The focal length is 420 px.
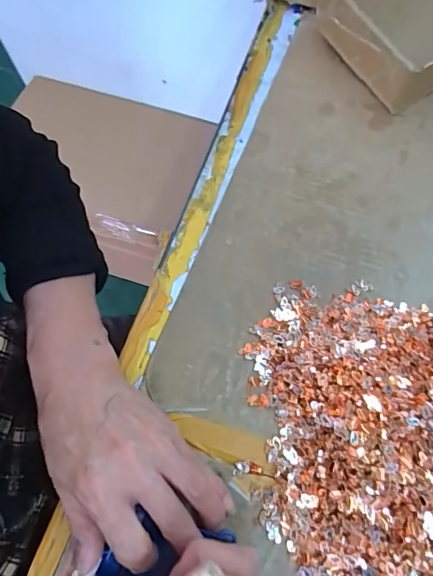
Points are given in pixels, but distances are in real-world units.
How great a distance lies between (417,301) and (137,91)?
76.8cm

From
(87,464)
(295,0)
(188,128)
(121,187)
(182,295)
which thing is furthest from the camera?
(121,187)

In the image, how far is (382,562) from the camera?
245 mm

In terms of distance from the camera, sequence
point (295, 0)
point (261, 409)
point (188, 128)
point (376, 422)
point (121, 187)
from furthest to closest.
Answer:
point (121, 187)
point (188, 128)
point (295, 0)
point (261, 409)
point (376, 422)

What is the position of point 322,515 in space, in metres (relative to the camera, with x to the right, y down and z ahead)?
(0.069, 0.148, 0.259)

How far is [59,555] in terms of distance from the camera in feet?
0.90

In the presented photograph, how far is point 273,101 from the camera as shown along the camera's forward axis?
1.409ft

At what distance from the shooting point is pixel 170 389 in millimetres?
308

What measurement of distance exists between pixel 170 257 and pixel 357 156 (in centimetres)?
19.7

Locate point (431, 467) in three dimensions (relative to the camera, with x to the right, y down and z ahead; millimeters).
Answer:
(142, 119, 260)

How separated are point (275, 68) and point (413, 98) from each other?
0.14 m

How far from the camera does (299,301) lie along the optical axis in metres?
0.33

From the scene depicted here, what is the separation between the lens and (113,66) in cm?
86.2

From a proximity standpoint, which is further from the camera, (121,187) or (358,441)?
(121,187)

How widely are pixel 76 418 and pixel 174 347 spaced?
0.09 meters

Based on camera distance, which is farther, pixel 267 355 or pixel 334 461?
pixel 267 355

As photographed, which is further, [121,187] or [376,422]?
[121,187]

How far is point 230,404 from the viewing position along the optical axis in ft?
0.99

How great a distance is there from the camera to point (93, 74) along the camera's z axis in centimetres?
90.1

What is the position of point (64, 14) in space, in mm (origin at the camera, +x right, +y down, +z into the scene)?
(-253, -463, 785)

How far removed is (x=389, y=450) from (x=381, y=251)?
16.5 cm

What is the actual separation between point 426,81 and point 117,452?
15.46 inches

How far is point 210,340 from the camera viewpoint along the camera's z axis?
32.5 centimetres
